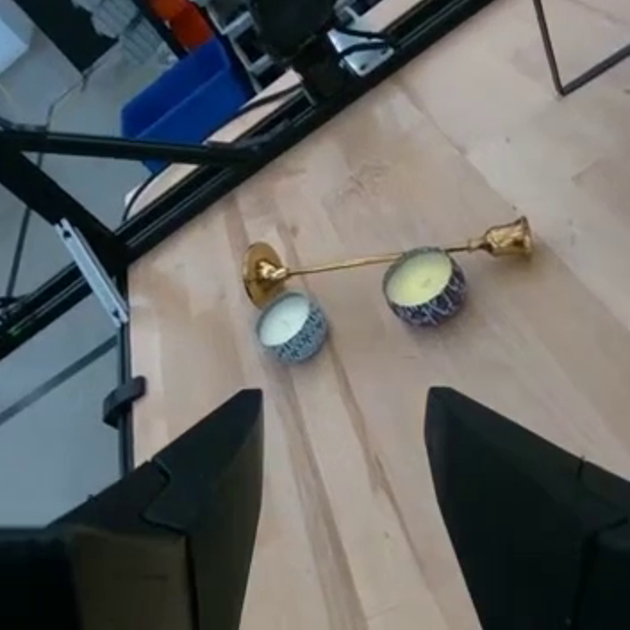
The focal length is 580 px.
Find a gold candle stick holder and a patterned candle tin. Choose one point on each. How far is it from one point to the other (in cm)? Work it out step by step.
Gold candle stick holder: pixel (505, 240), depth ~ 43.5 cm
Patterned candle tin: pixel (425, 315), depth ~ 44.2 cm
Gap across the image ~ 8.2 cm
Depth gap = 44.2 - 43.5 = 0.7 cm
Distance = sqrt(gap across the image**2 + depth gap**2) = sqrt(8.2**2 + 0.7**2) = 8.2 cm
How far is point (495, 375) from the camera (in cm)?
40.5
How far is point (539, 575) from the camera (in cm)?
6.6
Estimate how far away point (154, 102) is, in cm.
243.1
